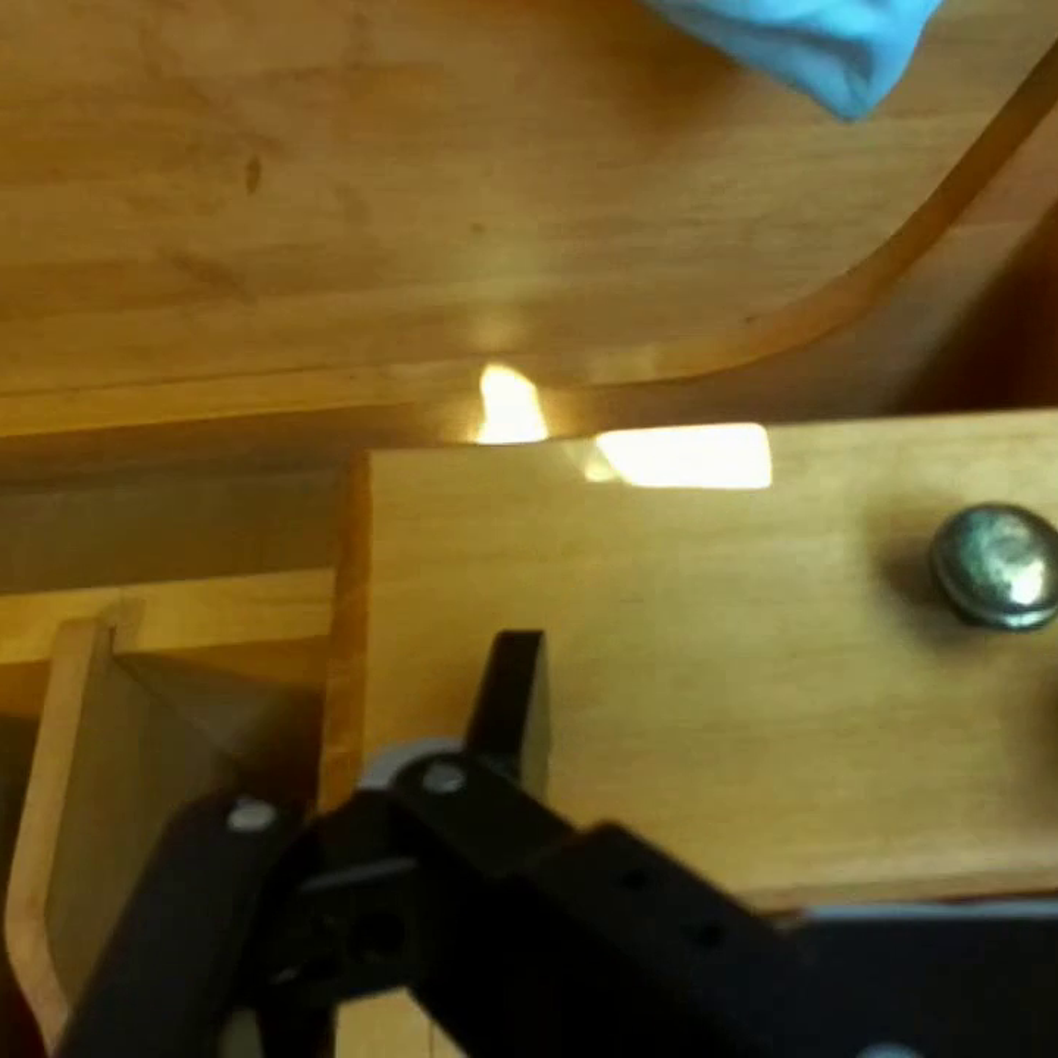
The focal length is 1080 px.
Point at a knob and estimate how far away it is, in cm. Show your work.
Position in the image: (1001, 566)
Edges: (1002, 503), (1002, 629)
Size in pixels = 629 − 503 = 126 px
Actual size ≈ 2.0 cm
Depth = focal length × actual size / size in pixels = 1080 × 2.0 / 126 = 17.1 cm
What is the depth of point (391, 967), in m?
0.116
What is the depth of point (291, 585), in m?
0.255
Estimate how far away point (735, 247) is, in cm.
37.7
